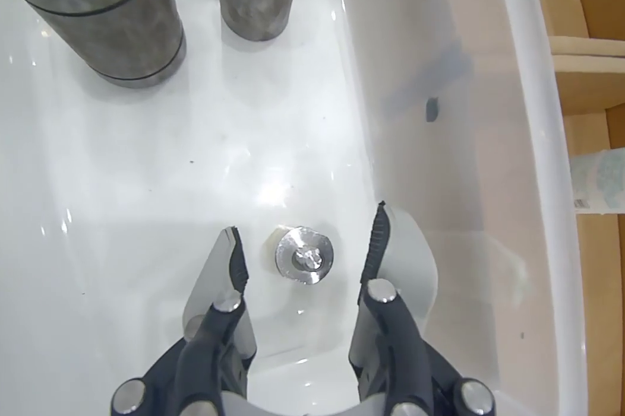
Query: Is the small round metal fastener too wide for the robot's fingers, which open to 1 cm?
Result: yes
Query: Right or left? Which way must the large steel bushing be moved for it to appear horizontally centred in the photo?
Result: right
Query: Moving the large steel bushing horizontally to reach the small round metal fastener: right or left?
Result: right
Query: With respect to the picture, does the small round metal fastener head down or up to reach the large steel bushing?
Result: up
